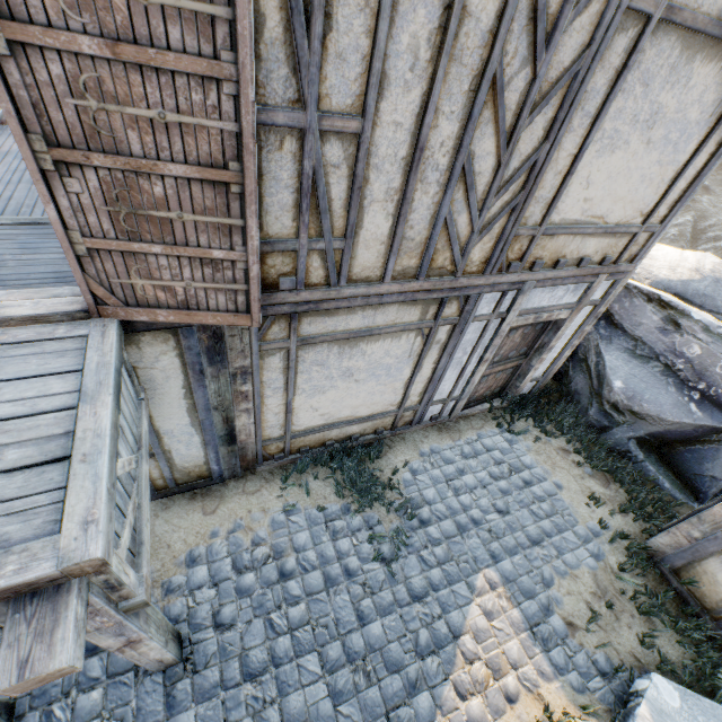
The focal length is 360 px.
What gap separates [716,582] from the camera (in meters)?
4.61

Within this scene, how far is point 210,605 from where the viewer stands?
13.3 ft

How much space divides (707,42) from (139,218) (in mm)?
4851

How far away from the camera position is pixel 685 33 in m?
3.00

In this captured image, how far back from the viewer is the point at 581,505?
227 inches

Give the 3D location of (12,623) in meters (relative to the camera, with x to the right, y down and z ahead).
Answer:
(-1.50, 1.13, 1.56)

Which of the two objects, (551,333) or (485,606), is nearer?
(485,606)

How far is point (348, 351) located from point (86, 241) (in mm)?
2585

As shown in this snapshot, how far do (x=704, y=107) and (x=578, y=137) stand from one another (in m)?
1.59

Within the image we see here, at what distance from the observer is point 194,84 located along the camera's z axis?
1.79 m

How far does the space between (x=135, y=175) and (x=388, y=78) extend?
1723mm

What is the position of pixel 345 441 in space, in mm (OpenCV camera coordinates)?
(-237, 1255, 5617)

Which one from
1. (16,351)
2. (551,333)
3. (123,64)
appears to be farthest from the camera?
(551,333)

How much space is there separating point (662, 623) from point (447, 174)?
612cm

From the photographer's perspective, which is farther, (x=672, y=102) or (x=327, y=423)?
(x=327, y=423)

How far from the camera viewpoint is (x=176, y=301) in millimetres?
2660

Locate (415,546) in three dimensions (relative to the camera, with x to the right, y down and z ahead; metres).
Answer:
(0.74, 2.52, 4.89)

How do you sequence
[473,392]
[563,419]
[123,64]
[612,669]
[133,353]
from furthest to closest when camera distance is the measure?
[563,419] > [473,392] > [612,669] > [133,353] > [123,64]

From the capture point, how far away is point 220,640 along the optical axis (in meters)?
3.87

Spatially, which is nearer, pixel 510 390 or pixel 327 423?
pixel 327 423

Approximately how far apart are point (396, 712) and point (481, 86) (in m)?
5.74

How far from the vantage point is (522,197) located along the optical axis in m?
3.54

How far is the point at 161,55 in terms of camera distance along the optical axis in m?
1.71
